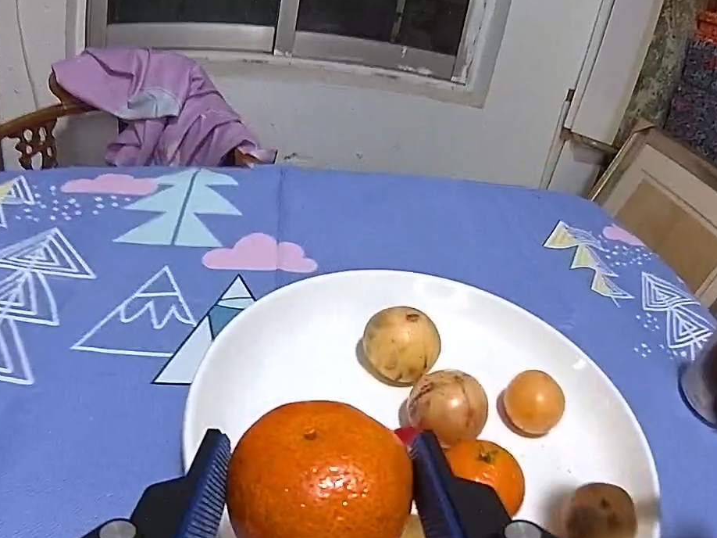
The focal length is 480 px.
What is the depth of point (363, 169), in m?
1.343
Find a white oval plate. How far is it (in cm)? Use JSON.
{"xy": [288, 346], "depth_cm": 27.6}
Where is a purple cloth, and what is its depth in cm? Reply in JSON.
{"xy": [176, 120], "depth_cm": 86.6}
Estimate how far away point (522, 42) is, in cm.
112.1
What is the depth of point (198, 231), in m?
0.384
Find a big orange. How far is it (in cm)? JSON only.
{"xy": [319, 487], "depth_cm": 9.8}
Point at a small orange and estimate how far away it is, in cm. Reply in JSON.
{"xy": [475, 459], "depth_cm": 19.9}
